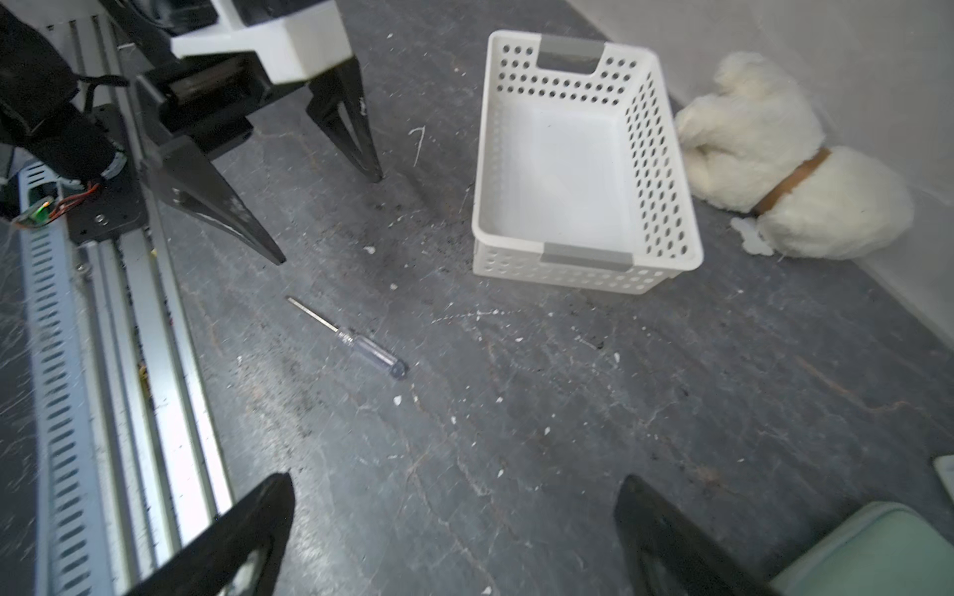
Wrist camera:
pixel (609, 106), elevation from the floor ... 26 mm
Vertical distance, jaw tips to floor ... 220 mm
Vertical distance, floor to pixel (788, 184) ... 73 mm
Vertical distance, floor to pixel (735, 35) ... 84 mm
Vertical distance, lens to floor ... 328 mm
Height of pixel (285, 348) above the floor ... 0 mm
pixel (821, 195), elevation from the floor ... 84 mm
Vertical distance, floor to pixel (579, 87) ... 43 mm
